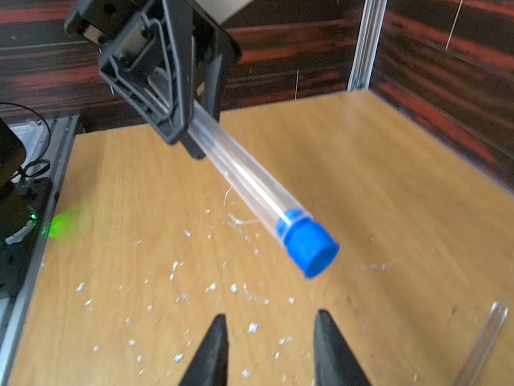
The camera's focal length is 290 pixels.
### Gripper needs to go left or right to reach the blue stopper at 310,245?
right

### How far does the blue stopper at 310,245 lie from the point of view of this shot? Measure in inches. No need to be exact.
4

